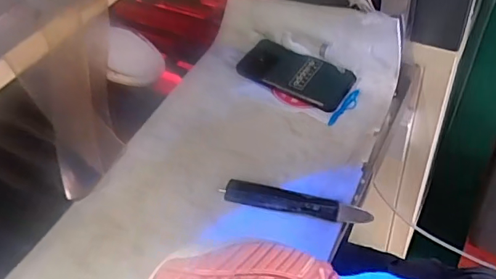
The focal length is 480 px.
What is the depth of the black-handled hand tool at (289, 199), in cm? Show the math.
Edges: (224, 188), (372, 220)
Actual span across the line of sight ≈ 17.4 cm
Span in the image = √((372 - 224)² + (220 - 188)²) = 151 px
Depth = focal length × actual span / span in the image = 480 × 17.4 / 151 = 55.3 cm
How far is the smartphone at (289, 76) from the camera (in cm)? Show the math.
Edges: (246, 54), (347, 95)
Actual span across the line of sight ≈ 15.6 cm
Span in the image = √((347 - 246)² + (95 - 54)²) = 109 px
Depth = focal length × actual span / span in the image = 480 × 15.6 / 109 = 68.7 cm
